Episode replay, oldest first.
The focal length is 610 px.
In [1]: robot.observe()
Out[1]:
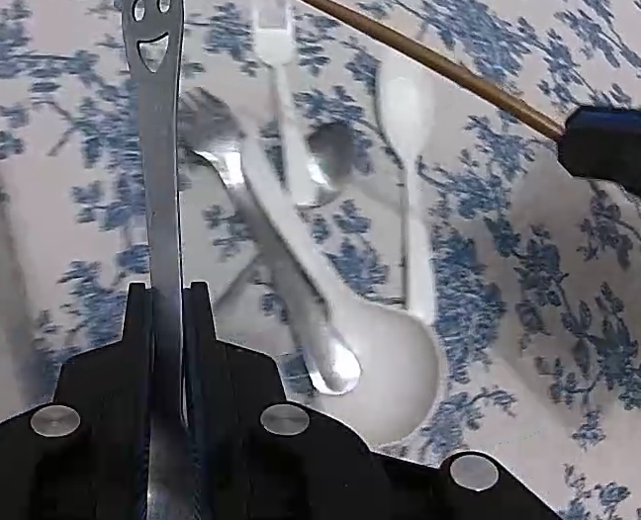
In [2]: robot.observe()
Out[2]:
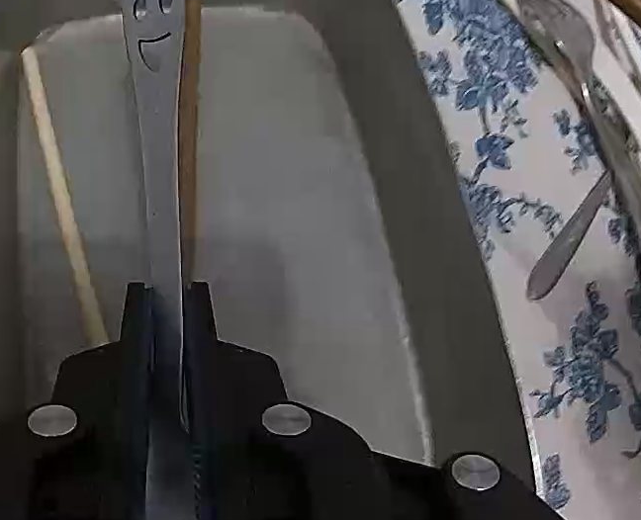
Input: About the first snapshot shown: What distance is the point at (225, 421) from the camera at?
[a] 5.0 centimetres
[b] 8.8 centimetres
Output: b
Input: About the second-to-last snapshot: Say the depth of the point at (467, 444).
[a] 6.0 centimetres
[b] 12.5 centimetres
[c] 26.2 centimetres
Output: c
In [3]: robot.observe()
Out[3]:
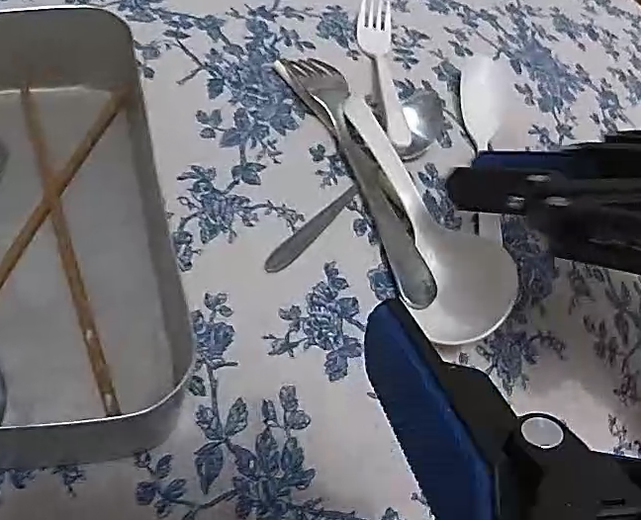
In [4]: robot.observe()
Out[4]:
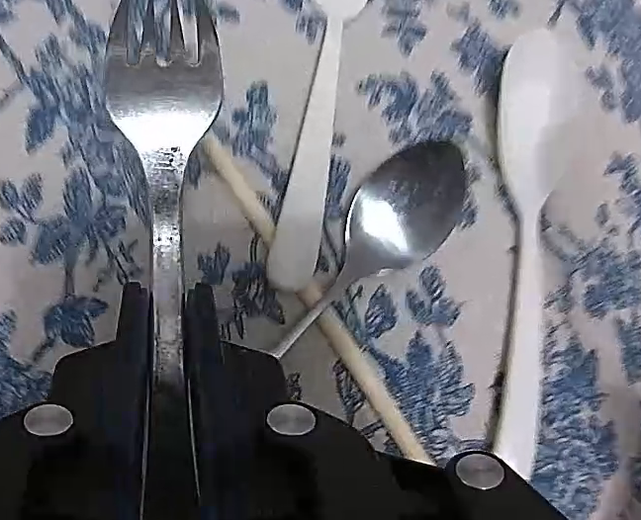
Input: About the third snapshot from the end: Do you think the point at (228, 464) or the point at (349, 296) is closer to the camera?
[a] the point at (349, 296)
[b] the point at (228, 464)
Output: b
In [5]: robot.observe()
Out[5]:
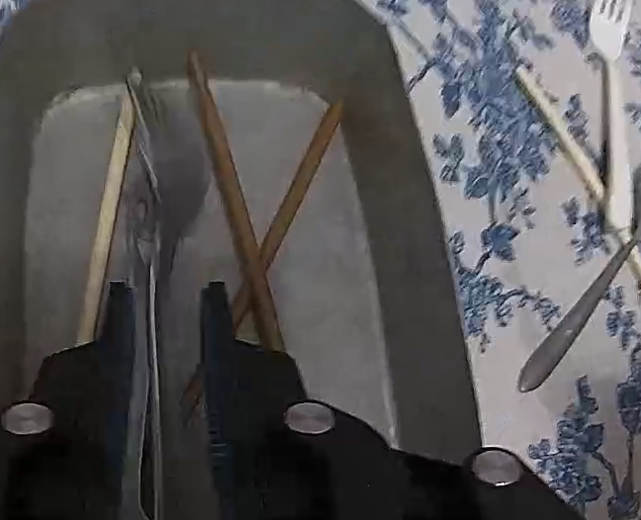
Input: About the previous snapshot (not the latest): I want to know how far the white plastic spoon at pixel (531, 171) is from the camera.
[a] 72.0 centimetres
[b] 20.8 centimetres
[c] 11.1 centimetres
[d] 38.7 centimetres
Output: b
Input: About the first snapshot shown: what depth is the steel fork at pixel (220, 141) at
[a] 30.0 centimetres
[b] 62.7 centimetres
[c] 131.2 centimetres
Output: a
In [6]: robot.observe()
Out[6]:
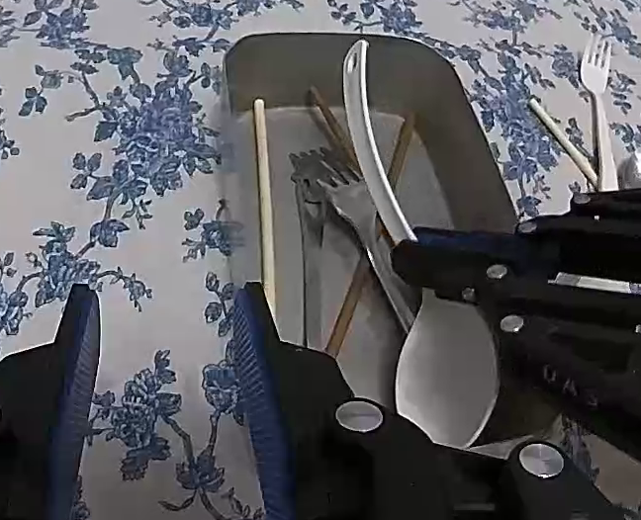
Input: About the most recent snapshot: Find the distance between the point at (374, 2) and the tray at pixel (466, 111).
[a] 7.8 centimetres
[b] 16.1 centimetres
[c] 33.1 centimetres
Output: b
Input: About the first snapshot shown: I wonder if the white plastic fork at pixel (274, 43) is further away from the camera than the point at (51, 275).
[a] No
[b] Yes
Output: b
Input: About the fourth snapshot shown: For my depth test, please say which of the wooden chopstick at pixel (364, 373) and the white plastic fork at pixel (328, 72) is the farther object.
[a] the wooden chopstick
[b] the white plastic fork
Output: b
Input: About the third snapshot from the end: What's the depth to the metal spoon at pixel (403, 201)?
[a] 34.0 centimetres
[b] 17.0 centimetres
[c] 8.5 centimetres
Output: b
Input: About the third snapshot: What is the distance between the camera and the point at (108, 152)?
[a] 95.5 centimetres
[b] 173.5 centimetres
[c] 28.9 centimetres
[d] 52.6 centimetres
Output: c
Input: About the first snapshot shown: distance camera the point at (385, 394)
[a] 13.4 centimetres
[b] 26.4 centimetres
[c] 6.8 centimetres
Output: b
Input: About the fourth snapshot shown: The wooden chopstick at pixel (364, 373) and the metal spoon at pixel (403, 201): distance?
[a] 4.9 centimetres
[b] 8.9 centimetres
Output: a
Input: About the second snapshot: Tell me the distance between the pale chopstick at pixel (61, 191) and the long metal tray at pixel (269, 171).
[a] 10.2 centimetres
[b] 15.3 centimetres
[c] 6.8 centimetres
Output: c
